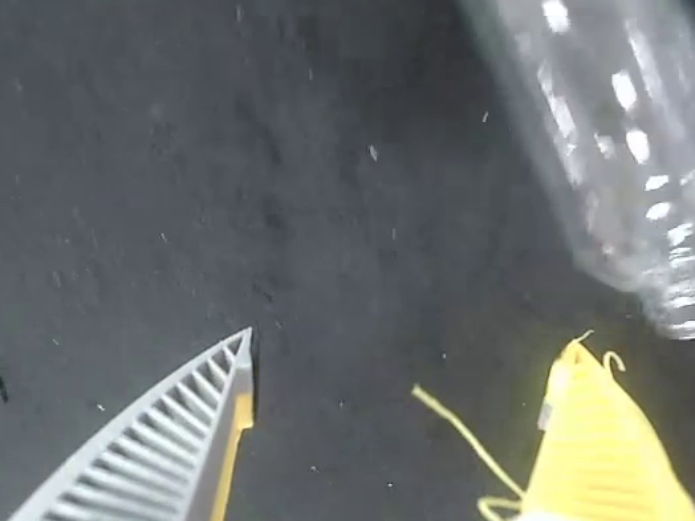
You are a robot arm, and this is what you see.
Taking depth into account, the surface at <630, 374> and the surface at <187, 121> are 0.156 metres apart.
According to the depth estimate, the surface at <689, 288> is 0.171 metres from the camera.
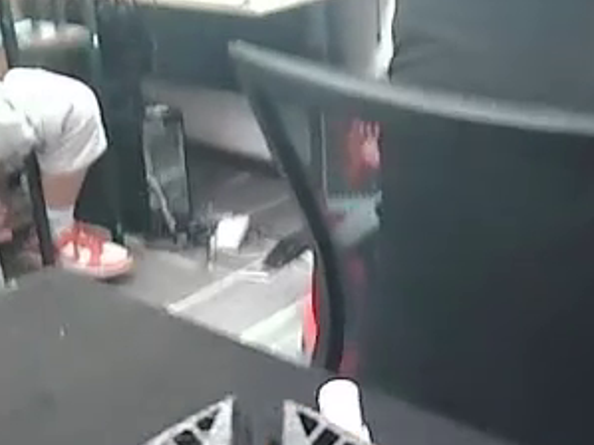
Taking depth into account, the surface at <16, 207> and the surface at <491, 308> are 1.528 metres apart.
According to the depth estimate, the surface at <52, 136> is 1.891 metres from the camera.
